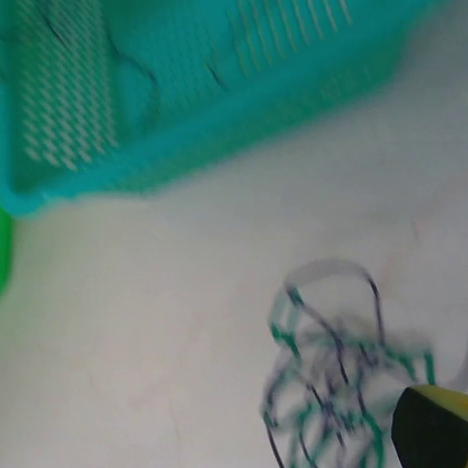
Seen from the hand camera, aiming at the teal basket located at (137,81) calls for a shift up.
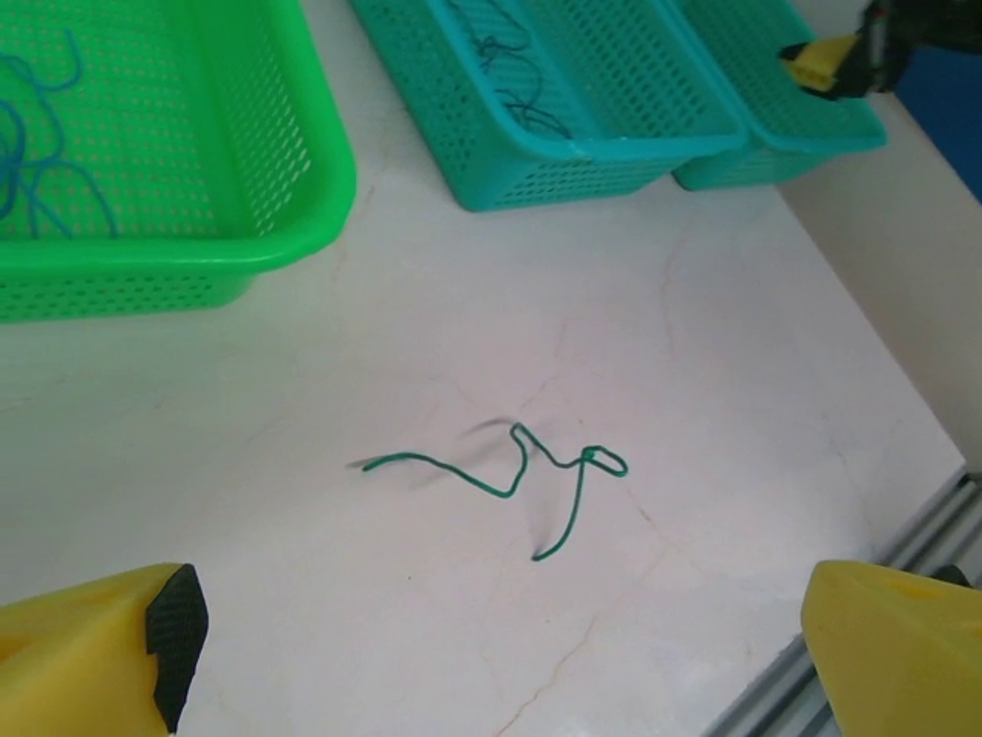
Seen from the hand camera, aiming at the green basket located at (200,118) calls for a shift up.
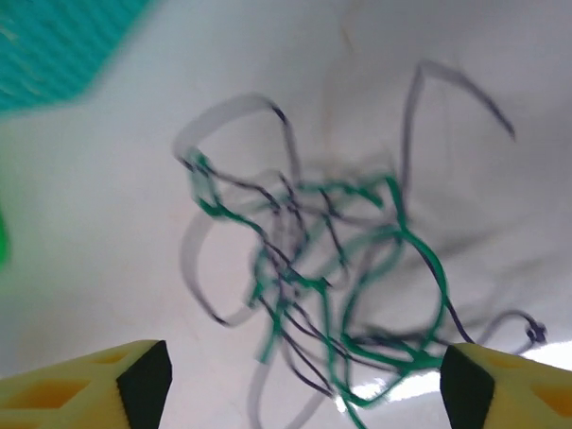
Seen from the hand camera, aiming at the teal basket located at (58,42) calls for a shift up.
